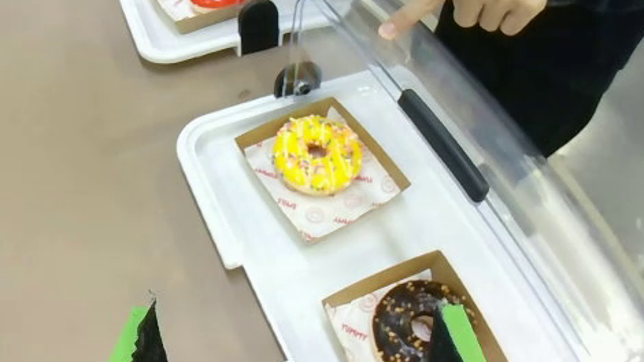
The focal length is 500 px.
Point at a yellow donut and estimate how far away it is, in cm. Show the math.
Location: (317, 151)
Edges: (273, 155), (361, 155)
Size in pixels = 361 − 273 = 88 px
Physical size ≈ 9.1 cm
Depth = focal length × physical size / size in pixels = 500 × 9.1 / 88 = 51.7 cm
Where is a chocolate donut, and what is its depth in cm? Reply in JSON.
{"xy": [411, 299], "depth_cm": 42.1}
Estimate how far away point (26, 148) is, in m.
0.53
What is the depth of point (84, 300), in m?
0.44
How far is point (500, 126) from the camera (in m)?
0.34
